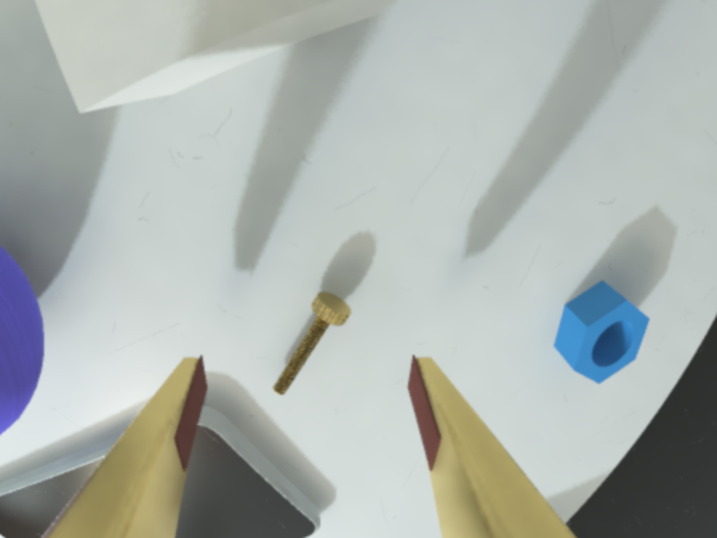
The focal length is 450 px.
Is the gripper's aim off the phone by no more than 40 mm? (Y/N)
N
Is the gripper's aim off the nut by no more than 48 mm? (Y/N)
N
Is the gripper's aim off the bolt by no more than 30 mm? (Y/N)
Y
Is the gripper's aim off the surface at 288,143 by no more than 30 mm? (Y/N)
N
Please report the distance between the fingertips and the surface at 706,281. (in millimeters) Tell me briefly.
148 mm.
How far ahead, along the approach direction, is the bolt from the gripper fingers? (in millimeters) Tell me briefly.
Still 7 mm.
